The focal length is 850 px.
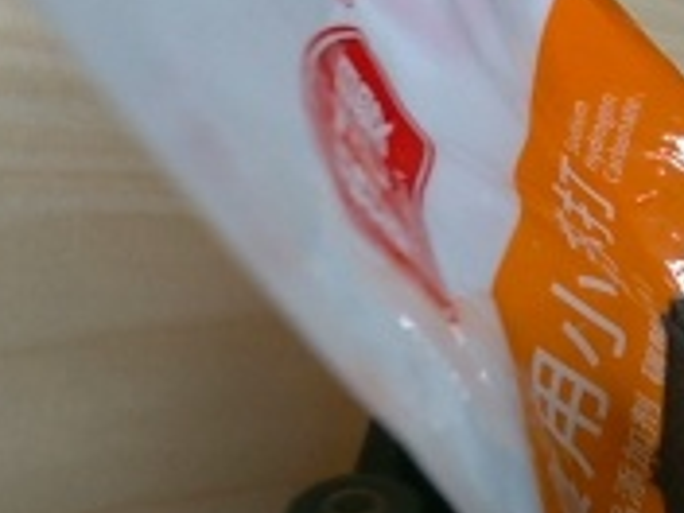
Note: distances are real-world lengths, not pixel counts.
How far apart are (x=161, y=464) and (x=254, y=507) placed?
0.01m

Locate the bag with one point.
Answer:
(511,235)

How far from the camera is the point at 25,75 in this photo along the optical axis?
133 millimetres

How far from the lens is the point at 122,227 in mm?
125

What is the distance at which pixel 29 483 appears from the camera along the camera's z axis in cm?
10.0

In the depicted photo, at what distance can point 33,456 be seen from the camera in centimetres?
10.2

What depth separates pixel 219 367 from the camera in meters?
0.12

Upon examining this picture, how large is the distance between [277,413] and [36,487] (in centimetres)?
3.1

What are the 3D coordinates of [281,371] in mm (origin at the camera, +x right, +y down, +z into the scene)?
(-8, 16, 123)

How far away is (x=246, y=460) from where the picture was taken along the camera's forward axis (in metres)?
0.11

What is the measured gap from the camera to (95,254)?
0.12m

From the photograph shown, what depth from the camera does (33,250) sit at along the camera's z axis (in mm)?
118

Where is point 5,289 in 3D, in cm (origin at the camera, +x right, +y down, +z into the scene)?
(-4.0, 0.4, 11.3)
